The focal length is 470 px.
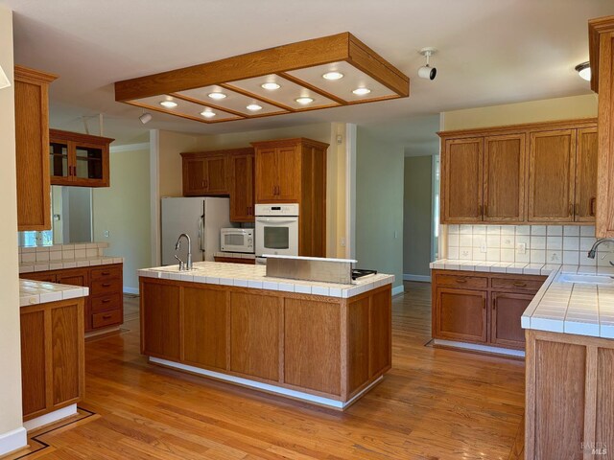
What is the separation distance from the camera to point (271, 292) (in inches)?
132

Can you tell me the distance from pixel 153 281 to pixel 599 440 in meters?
3.27

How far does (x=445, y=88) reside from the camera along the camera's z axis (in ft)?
13.5

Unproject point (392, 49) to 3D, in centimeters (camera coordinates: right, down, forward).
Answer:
(58, -121, 314)

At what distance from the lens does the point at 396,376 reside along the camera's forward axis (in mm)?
3852

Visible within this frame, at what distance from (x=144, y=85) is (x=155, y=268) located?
1.55 m

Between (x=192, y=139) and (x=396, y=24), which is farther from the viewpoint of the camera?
(x=192, y=139)

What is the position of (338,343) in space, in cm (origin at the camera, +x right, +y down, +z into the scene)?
(21, 76, 312)

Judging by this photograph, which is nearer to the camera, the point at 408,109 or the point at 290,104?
the point at 290,104

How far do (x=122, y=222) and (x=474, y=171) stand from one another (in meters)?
5.64

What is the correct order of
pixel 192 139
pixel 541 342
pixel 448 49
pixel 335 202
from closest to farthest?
pixel 541 342
pixel 448 49
pixel 335 202
pixel 192 139

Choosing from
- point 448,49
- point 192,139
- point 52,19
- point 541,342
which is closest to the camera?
point 541,342

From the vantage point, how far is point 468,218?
466 cm

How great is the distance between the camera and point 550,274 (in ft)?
12.3

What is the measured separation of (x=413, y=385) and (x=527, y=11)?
2.68 meters

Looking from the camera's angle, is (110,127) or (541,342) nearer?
(541,342)

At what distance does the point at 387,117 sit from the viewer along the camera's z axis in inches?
212

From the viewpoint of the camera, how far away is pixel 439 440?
277cm

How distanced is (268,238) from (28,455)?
3.43m

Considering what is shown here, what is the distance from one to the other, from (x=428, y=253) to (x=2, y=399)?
7532 millimetres

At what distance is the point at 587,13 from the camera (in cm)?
261

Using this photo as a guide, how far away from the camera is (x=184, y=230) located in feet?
20.1

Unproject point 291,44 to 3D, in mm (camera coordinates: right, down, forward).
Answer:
(-103, -1203, 3031)
